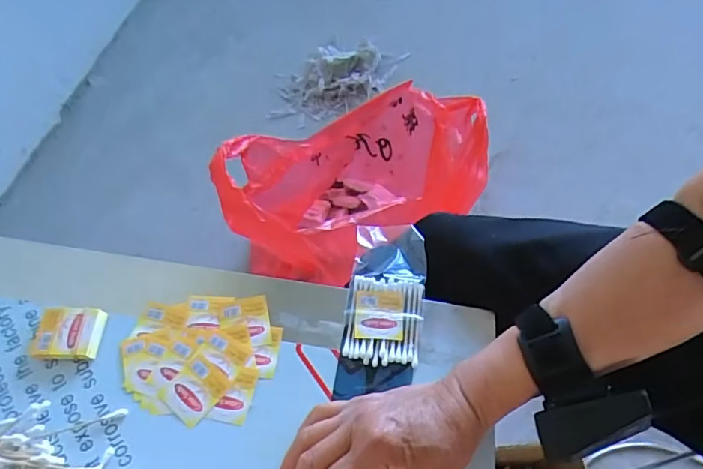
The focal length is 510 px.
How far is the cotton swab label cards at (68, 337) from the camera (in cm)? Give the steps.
Edge pixels: (34, 335), (103, 334)
Actual span ≈ 5.5 cm
Apparent span = √((103 - 34)² + (335 - 334)²) = 69 px
Depth = focal length · actual span / apparent span = 510 · 5.5 / 69 = 40.7 cm
